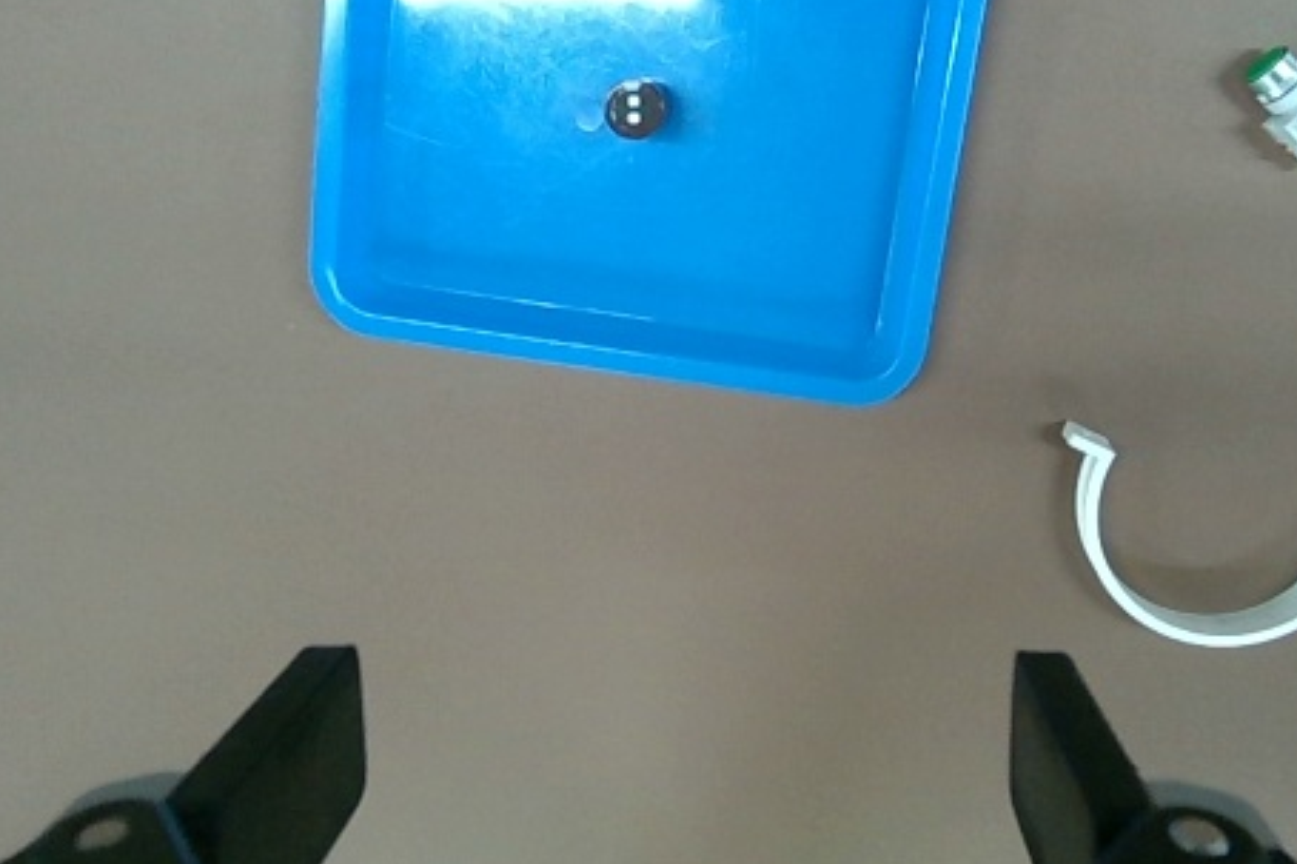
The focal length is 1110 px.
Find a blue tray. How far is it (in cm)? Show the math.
Position in the image: (756, 243)
Edge pixels: (323, 72), (959, 158)
Size in pixels = √((959 − 323)² + (158 − 72)²) = 642 px
True size ≈ 33.2 cm
Depth = focal length × true size / size in pixels = 1110 × 33.2 / 642 = 57.4 cm
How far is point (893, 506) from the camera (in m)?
0.63
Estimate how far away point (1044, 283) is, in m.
0.60
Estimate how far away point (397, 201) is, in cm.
60.7
